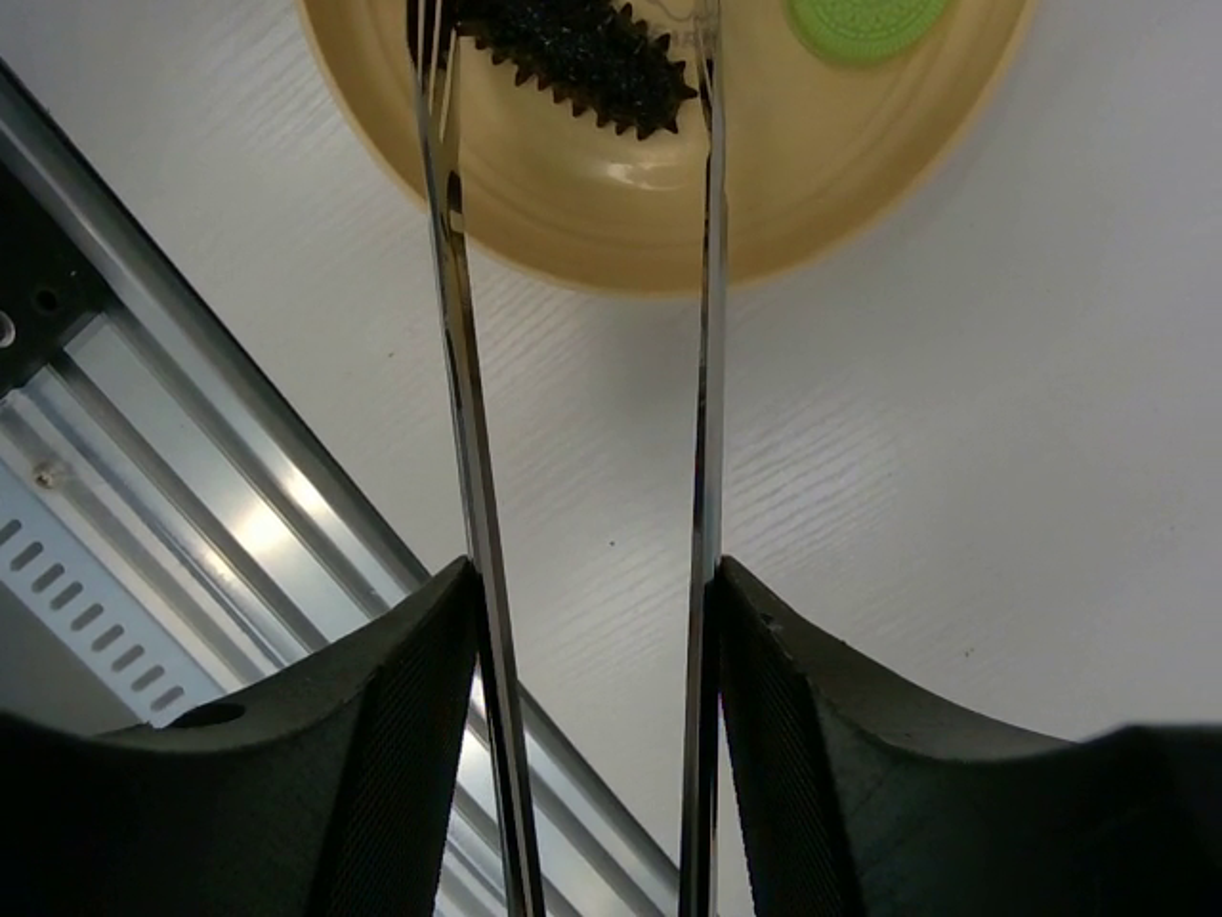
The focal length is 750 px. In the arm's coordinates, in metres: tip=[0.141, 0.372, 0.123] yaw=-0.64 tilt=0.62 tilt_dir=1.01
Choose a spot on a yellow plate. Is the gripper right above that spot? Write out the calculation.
Yellow plate: pixel (583, 205)
Going straight down, the gripper lands at: (615, 442)
Offset right in the image: about -0.010 m
Offset up in the image: about 0.076 m
Image right, in the arm's axes = (cos(yaw), sin(yaw)) = (cos(-0.64), sin(-0.64)) = (0.802, -0.597)
Image up, in the arm's axes = (-sin(yaw), cos(yaw)) = (0.597, 0.802)
Move = offset right * image right + offset up * image up = -0.010 * (0.802, -0.597) + 0.076 * (0.597, 0.802) = (0.037, 0.067) m
New position = tip + move = (0.141, 0.372) + (0.037, 0.067) = (0.178, 0.439) m
Length of the move = sqrt(0.037^2 + 0.067^2) = 0.077 m
Lined up (within 0.02 m)? 0.077 >= 0.02, so no
